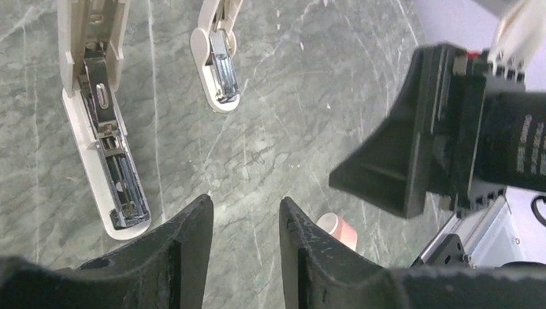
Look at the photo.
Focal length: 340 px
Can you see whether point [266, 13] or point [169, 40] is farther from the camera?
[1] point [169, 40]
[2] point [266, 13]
2
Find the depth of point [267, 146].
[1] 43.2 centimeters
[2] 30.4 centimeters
2
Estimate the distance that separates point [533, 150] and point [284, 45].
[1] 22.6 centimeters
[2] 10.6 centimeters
1
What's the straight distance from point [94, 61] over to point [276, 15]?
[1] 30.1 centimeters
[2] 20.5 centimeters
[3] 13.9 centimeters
2
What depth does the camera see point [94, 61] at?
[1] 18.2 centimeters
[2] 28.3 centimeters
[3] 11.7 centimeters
1
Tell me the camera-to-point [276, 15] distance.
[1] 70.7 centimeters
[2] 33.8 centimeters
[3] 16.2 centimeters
2
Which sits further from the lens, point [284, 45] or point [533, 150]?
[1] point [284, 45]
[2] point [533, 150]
1
